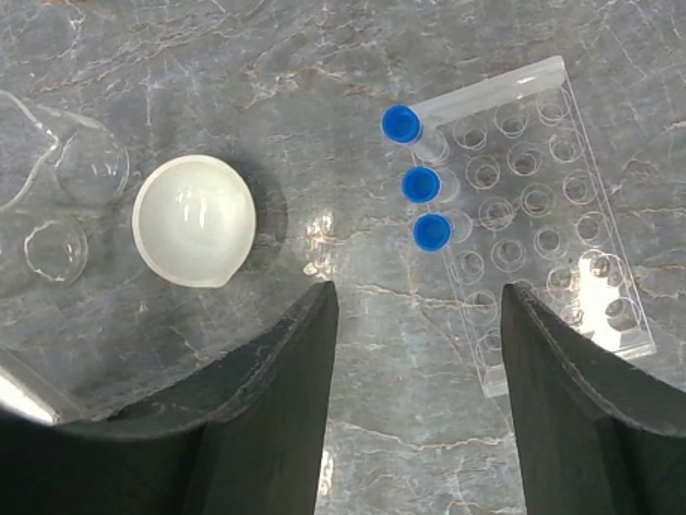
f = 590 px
Suppose you trimmed away the left half of the picture. Would most of the small white round dish seen at (194, 212) remain?
A. no
B. yes
A
From the viewpoint of someone looking out from the camera, is the small white round dish seen at (194, 212) on their right or left?
A. left
B. right
A
